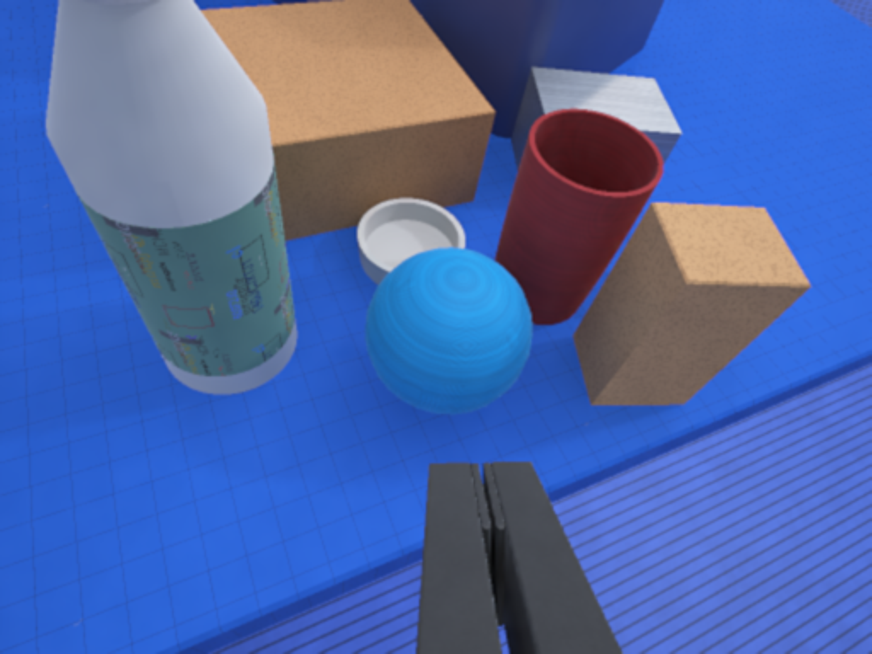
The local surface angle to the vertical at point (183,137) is 25 degrees.
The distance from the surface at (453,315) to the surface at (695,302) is 0.082 meters.
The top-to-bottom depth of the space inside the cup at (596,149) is 0.078 meters.
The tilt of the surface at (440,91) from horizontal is 0 degrees.
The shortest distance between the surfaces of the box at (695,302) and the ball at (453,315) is 0.035 meters.
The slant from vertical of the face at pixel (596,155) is 0 degrees.
